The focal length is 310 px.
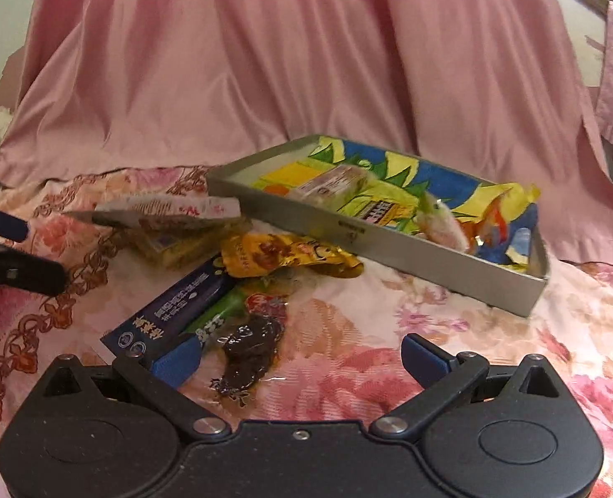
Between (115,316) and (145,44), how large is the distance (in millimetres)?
540

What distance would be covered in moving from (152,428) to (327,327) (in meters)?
0.151

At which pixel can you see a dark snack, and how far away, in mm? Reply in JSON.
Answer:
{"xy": [251, 345], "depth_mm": 165}

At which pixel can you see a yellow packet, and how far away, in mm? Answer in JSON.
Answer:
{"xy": [280, 253], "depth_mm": 232}

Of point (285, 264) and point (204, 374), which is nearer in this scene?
point (204, 374)

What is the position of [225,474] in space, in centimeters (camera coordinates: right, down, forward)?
(-1.4, 3.8, 4.2)

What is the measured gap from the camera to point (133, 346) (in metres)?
0.160

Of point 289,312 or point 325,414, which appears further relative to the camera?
point 289,312

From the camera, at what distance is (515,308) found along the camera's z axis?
0.650 feet

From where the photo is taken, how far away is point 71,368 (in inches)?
2.61

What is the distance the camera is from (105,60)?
40.8 centimetres

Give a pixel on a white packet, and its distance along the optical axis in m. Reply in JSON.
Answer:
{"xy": [168, 210], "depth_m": 0.259}

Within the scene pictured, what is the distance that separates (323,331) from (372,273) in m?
0.072

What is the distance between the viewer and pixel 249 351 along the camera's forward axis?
0.161 meters

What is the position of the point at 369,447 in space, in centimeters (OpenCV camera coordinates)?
(1.2, 3.8, 5.0)

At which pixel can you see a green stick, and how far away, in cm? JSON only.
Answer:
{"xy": [222, 311], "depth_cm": 18.5}

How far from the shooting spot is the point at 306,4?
15.60 inches

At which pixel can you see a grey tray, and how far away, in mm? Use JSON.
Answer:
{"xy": [380, 241], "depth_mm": 242}

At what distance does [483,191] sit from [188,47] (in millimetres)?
570

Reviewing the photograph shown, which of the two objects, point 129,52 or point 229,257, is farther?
point 129,52

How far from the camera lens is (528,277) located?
0.186m

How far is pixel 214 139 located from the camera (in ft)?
1.633

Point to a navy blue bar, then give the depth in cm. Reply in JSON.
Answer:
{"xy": [181, 303], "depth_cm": 19.2}
